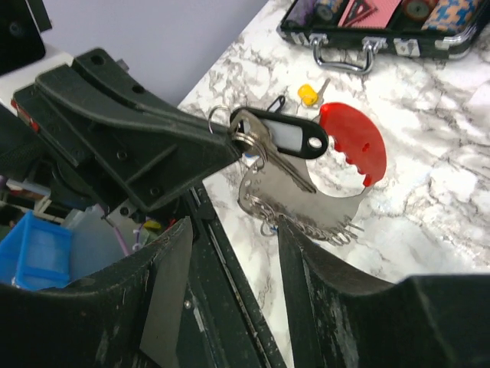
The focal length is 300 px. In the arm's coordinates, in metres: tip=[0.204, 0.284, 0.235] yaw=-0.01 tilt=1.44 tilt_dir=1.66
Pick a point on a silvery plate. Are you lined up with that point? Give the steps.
Silvery plate: at (295, 198)
Where the gripper would land if it went straight down: (373, 293)
Gap right in the picture ≈ 0.023 m (measured parallel to the ground, though from here the point appears left of the landing spot)
Gap up in the picture ≈ 0.017 m
Picture right, in the arm's axes = (cos(yaw), sin(yaw)) = (cos(-0.01), sin(-0.01)) = (1.000, -0.010)
Picture up, in the arm's axes = (-sin(yaw), cos(yaw)) = (0.010, 1.000)
Move = gap right · picture right + gap up · picture up = 0.023 · (1.000, -0.010) + 0.017 · (0.010, 1.000) = (0.023, 0.017) m
Goal = tip + move = (0.204, 0.284) + (0.023, 0.017) = (0.227, 0.301) m
Distance to move = √(0.023² + 0.017²) = 0.029 m
Lined up (within 0.02 m)? 0.029 ≥ 0.02, so no
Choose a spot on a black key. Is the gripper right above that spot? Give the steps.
Black key: at (279, 137)
Where the gripper would land if it went straight down: (373, 293)
Gap right in the picture ≈ 0.036 m (measured parallel to the ground, though from here the point appears left of the landing spot)
Gap up in the picture ≈ 0.030 m
Picture right, in the arm's axes = (cos(yaw), sin(yaw)) = (cos(-0.01), sin(-0.01)) = (1.000, -0.010)
Picture up, in the arm's axes = (-sin(yaw), cos(yaw)) = (0.010, 1.000)
Move = gap right · picture right + gap up · picture up = 0.036 · (1.000, -0.010) + 0.030 · (0.010, 1.000) = (0.036, 0.030) m
Goal = tip + move = (0.204, 0.284) + (0.036, 0.030) = (0.240, 0.314) m
Distance to move = √(0.036² + 0.030²) = 0.047 m
Lined up (within 0.02 m)? 0.047 ≥ 0.02, so no
